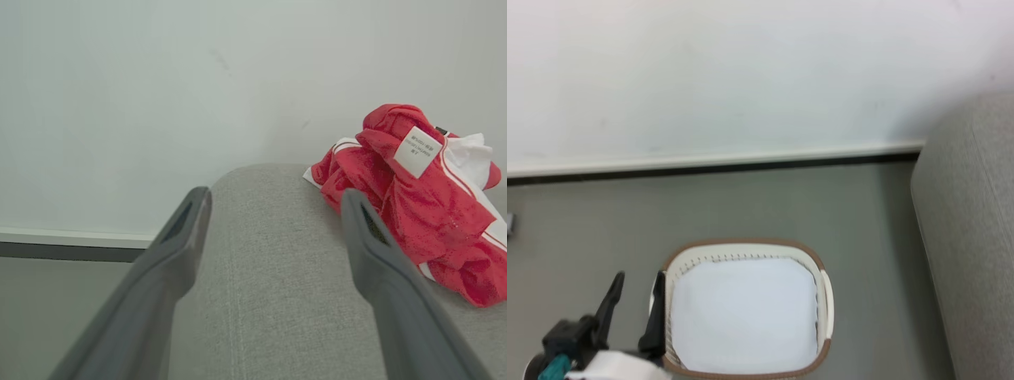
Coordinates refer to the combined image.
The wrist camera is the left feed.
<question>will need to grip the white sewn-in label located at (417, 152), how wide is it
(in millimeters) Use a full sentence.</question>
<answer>Edge to edge, the white sewn-in label located at (417, 152) spans 27 millimetres.</answer>
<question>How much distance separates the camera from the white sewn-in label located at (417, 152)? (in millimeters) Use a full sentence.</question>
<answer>Judging by eye, the white sewn-in label located at (417, 152) is 247 millimetres from the camera.</answer>
